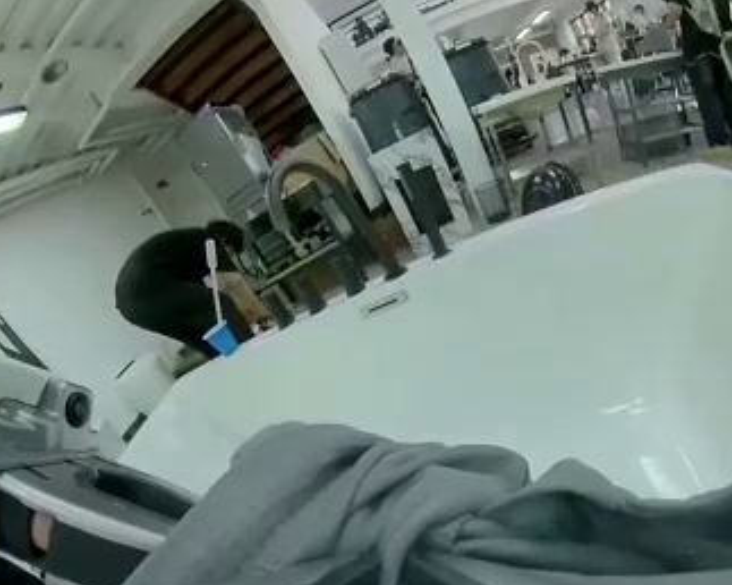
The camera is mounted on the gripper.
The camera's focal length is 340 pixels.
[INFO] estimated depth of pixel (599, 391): 0.619 meters
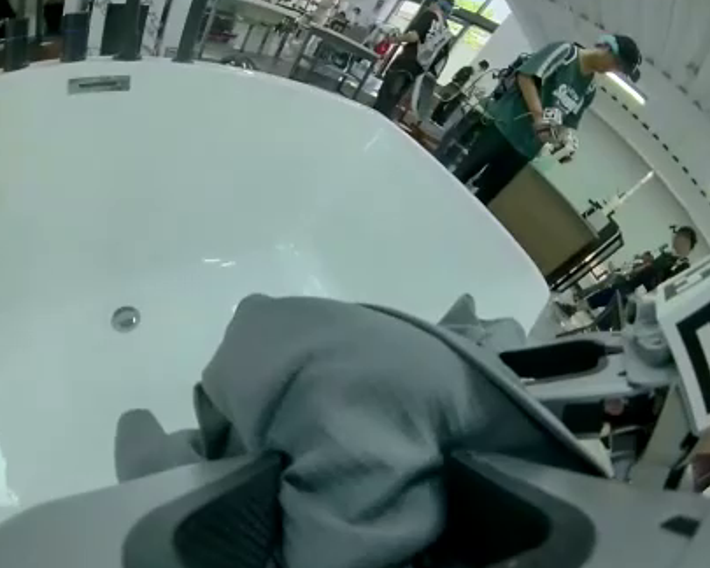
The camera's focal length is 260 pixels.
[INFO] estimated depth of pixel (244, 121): 0.520 meters
